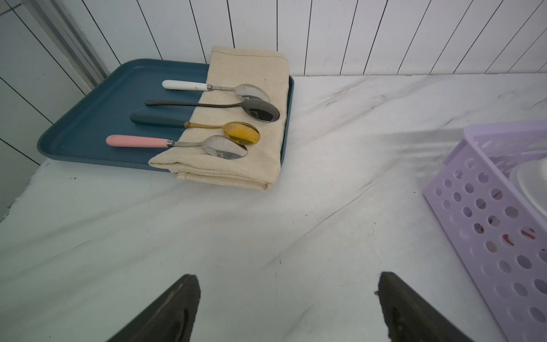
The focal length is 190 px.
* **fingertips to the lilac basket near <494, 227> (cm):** 18.4
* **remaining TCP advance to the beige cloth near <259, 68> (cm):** 29.7
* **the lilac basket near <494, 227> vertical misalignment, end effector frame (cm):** 2.1 down
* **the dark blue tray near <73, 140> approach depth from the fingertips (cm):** 17.8
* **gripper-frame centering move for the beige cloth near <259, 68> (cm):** 3.7 to the left and 8.8 up
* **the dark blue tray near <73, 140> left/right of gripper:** left
